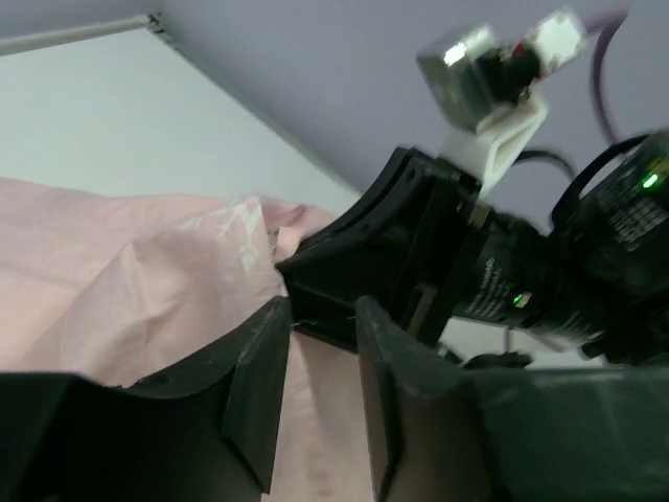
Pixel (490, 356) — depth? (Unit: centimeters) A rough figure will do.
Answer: about 44 centimeters
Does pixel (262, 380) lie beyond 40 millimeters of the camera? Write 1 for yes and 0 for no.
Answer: 1
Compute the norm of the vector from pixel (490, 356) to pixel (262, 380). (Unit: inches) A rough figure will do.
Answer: about 16 inches
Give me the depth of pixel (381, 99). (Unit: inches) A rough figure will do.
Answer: about 25 inches
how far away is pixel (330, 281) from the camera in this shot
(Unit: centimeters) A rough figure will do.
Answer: about 19 centimeters
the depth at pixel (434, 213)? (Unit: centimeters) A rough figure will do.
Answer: about 17 centimeters
